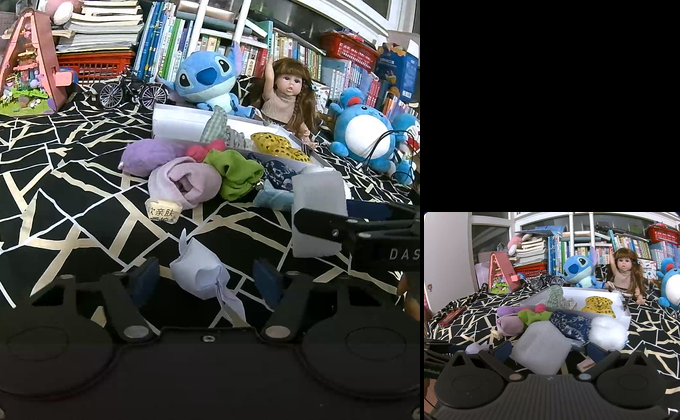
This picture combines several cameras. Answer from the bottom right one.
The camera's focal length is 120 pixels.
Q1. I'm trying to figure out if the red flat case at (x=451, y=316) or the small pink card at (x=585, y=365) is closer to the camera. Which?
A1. the small pink card

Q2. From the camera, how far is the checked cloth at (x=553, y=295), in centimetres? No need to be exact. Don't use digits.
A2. thirty-one centimetres

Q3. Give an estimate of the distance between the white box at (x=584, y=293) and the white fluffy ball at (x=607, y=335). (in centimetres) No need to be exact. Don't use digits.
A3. thirty-one centimetres

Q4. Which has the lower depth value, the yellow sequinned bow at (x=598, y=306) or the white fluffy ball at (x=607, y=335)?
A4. the white fluffy ball

